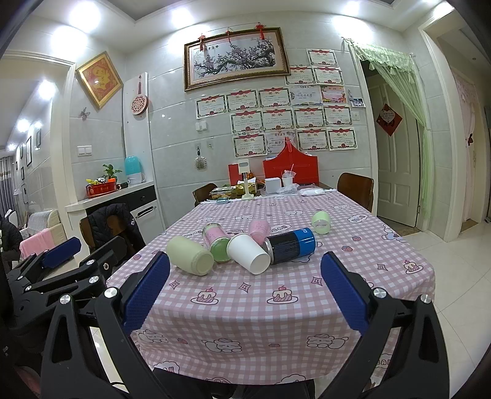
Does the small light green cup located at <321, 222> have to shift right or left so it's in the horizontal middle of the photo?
Left.
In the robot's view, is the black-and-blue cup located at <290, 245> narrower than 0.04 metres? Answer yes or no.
No.
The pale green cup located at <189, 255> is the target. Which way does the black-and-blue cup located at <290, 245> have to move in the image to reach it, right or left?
Left.
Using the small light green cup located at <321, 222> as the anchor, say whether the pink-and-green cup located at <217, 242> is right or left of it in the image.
Left.
